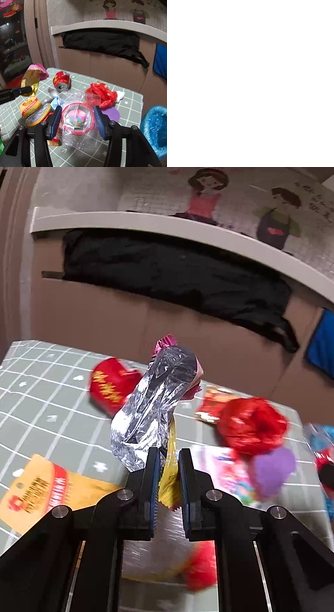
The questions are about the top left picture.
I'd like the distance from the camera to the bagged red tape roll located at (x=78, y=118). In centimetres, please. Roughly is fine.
10
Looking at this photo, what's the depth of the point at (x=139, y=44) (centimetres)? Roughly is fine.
32
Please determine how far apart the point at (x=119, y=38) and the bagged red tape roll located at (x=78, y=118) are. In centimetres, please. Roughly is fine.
48
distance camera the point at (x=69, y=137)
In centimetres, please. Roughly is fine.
9
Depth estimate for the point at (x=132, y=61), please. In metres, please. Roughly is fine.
0.40
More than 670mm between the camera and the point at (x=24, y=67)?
Yes.
